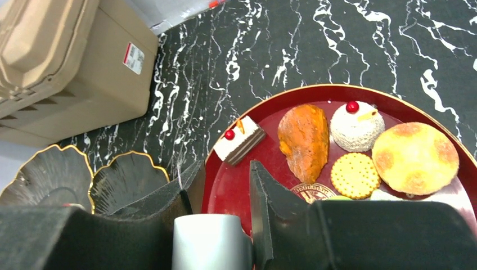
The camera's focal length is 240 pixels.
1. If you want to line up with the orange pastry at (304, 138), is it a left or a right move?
Easy: right.
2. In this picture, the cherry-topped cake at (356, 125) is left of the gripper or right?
Right, judging by the image.
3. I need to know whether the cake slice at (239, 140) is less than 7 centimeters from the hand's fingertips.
no
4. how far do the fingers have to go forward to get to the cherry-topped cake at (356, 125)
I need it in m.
0.088 meters ahead.
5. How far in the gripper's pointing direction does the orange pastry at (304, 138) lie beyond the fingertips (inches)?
Roughly 3.8 inches ahead of the tips.
